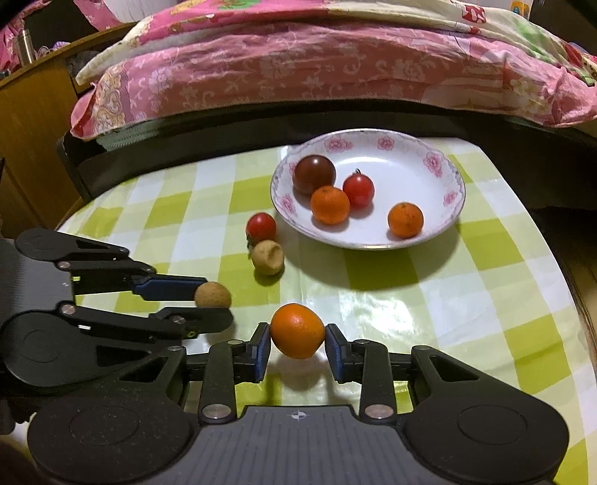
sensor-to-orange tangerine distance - 0.14 m
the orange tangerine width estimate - 0.03 m
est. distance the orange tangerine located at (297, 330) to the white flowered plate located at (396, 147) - 0.25 m
